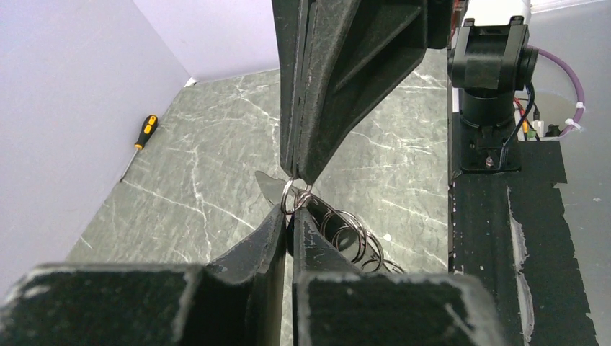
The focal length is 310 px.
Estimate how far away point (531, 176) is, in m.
0.379
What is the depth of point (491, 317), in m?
0.031
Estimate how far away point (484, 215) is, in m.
0.375
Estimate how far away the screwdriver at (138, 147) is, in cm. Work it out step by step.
Real size: about 18.5 cm
Edge pixels: (122, 180), (154, 115)
Size in the image = sqrt((154 - 122)^2 + (180 - 115)^2) = 72 px
Depth = focal length * real size / size in the image = 310 * 18.5 / 72 = 79.7 cm
